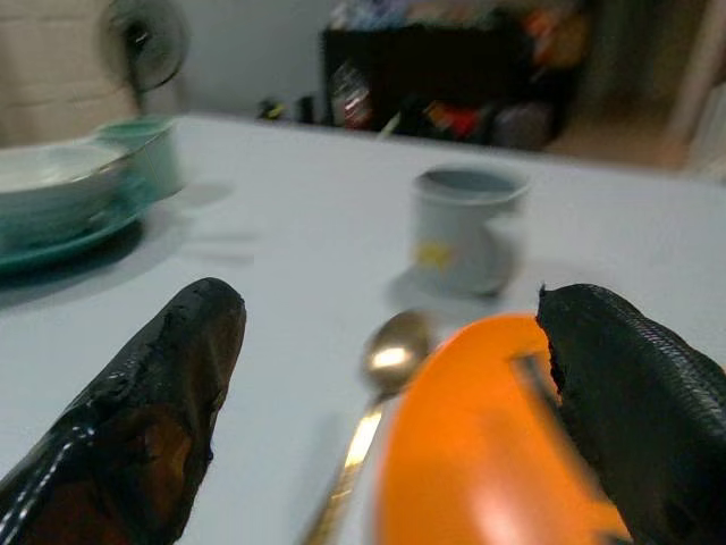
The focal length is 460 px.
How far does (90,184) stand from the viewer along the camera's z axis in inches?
15.36

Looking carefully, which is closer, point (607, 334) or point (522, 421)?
point (607, 334)

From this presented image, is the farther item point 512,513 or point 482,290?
point 482,290

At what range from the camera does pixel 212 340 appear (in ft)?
0.27

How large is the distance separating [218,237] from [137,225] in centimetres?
9.5

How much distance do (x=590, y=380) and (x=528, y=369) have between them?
17.6 centimetres

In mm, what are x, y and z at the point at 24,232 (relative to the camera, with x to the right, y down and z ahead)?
(-288, -31, 387)

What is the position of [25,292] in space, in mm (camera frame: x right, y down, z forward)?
(-258, 18, 348)

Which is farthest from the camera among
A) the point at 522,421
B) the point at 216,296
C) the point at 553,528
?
the point at 522,421

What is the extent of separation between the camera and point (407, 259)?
38.4cm

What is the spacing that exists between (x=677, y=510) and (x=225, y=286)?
8.2 centimetres

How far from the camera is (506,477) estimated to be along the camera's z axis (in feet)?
0.64

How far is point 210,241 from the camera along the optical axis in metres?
0.42

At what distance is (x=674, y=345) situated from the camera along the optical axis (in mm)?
70

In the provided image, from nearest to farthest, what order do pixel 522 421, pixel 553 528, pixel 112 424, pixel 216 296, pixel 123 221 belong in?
1. pixel 112 424
2. pixel 216 296
3. pixel 553 528
4. pixel 522 421
5. pixel 123 221

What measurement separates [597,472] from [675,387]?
1.03 inches

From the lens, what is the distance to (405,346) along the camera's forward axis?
0.26 metres

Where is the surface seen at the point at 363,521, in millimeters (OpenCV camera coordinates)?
(0, 103, 185)

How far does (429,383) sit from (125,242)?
0.33 m

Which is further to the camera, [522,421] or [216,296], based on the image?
[522,421]

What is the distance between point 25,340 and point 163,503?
30.3 cm

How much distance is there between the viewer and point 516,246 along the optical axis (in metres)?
0.33

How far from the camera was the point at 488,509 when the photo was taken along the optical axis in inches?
7.28
